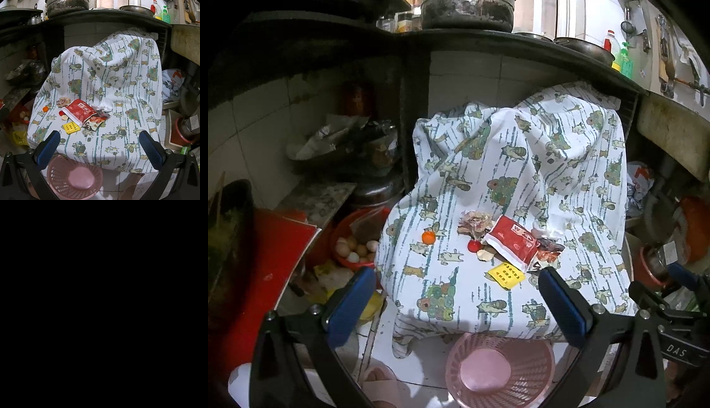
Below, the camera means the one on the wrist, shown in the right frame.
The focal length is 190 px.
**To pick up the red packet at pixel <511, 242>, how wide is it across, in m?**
It's about 0.109 meters across.

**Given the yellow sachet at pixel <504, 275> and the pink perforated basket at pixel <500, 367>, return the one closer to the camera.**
Going with the yellow sachet.

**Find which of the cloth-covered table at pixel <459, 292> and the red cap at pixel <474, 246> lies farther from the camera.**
It would be the red cap.

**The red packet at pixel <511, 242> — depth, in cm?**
Close to 37.8 centimeters.

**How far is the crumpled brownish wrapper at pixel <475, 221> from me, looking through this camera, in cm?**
Estimated at 39.6 centimeters.

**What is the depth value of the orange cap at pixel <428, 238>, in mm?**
About 411 millimeters.

